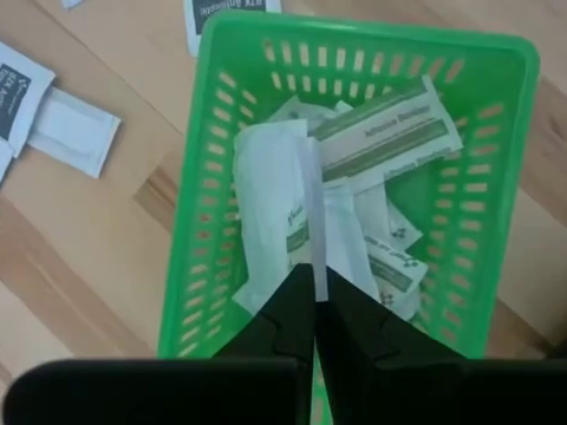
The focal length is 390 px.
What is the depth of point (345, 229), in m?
0.161
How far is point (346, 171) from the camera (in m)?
0.164
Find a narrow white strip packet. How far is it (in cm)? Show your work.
Location: (76, 128)
Opposite edges: (60, 160), (87, 103)
Size in pixels = √((87 - 60)² + (160 - 103)²) = 63 px
Real size ≈ 3.4 cm
Distance = focal length · real size / size in pixels = 390 · 3.4 / 63 = 21.0 cm
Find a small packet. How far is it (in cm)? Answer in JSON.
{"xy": [1, 83], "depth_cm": 20.9}
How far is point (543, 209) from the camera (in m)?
0.174
